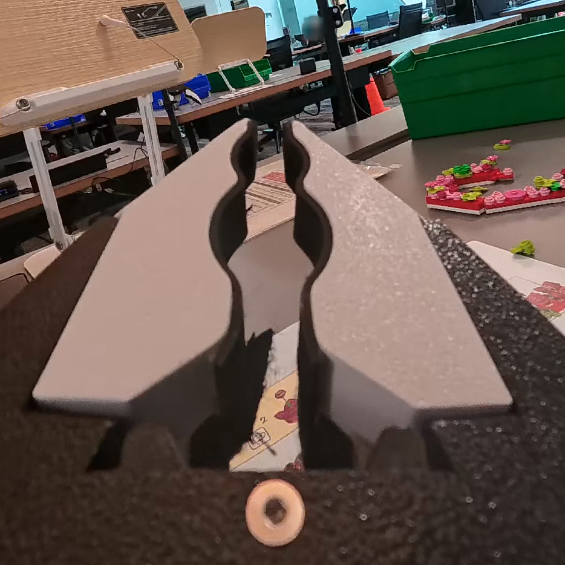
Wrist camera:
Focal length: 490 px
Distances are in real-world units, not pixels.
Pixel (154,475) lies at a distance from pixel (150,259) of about 3.9 cm.
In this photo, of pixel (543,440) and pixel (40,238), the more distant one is pixel (40,238).
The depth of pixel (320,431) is 23.0 cm.
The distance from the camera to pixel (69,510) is 5.6 cm.
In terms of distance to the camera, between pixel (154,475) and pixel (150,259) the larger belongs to pixel (150,259).
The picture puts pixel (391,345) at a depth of 7.6 cm.
